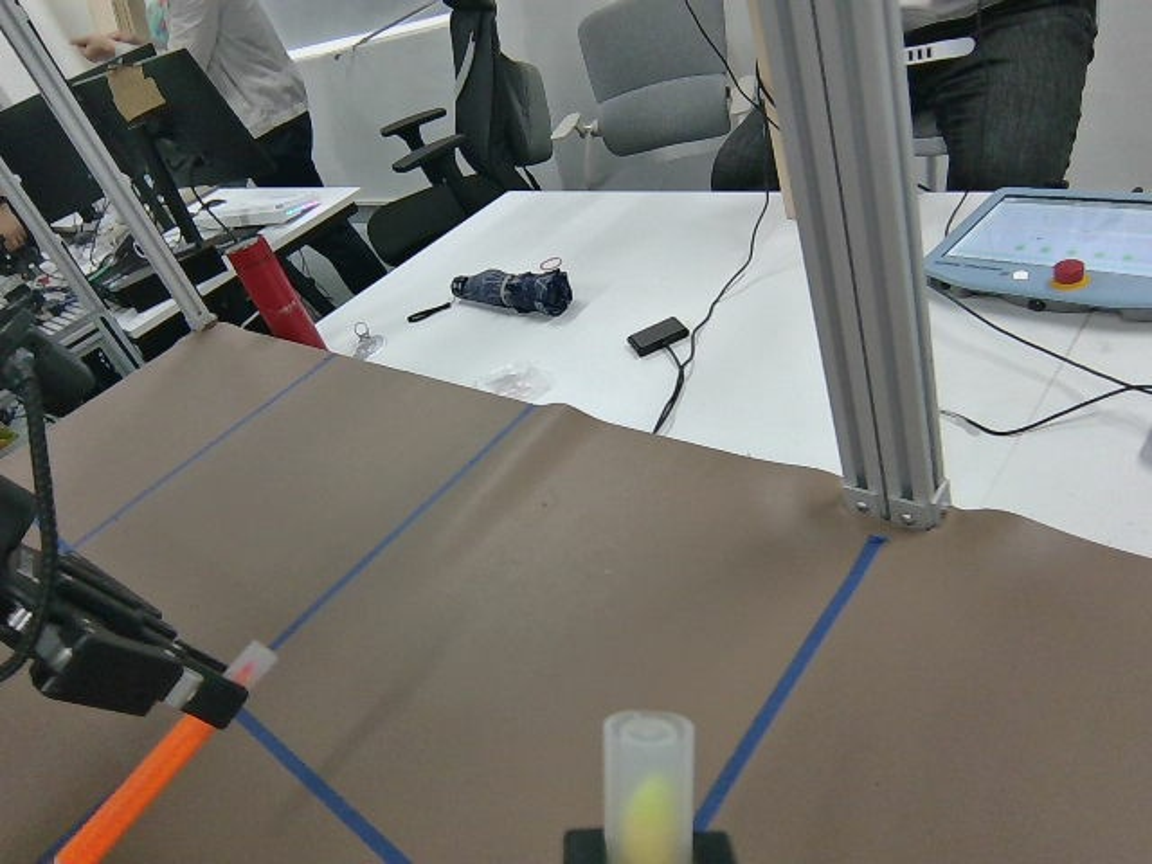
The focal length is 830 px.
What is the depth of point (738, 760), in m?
0.492
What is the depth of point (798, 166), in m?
0.461
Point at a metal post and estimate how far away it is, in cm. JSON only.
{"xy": [834, 49], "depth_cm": 40.8}
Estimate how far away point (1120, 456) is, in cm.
71.1
